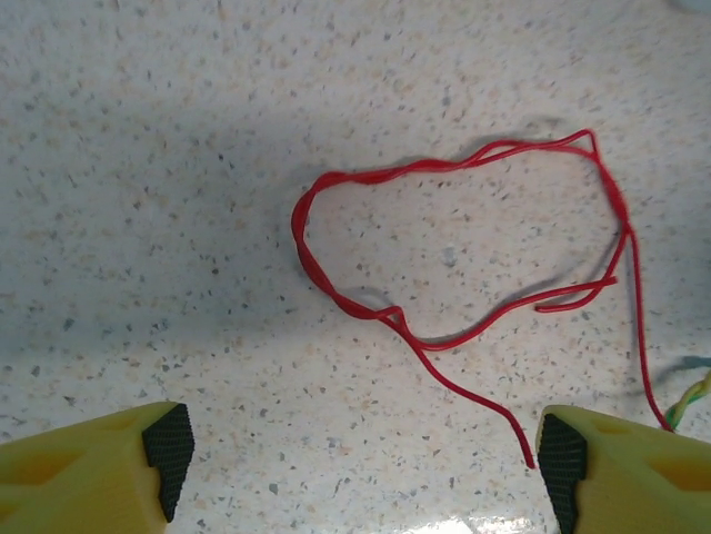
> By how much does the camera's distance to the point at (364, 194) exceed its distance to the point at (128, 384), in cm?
2.7 centimetres.
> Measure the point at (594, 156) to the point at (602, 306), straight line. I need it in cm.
7.0 centimetres.
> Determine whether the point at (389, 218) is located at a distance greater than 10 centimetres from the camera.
Yep.
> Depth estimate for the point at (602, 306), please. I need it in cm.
20.2 centimetres.
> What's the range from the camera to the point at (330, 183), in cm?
17.9 centimetres.
